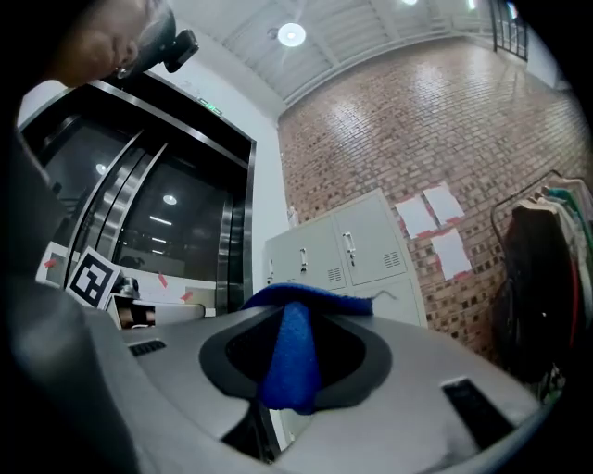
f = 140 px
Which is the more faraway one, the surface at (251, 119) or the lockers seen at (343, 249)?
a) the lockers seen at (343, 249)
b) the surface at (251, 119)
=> b) the surface at (251, 119)
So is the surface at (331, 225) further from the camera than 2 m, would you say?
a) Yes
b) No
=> b) No
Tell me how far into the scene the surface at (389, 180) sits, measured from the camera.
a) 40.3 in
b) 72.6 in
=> a) 40.3 in
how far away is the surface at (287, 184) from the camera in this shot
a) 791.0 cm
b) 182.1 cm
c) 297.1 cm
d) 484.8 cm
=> b) 182.1 cm
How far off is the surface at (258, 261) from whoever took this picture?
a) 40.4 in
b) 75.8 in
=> a) 40.4 in
